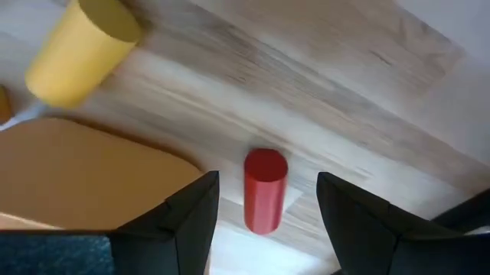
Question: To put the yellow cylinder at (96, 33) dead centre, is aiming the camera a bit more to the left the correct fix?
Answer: Yes.

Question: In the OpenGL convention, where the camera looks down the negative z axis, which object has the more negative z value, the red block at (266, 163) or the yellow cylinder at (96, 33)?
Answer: The red block.

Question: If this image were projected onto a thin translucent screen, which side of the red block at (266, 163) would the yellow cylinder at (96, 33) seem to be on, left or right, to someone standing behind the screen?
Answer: Right.

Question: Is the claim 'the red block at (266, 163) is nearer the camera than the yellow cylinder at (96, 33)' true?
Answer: No.

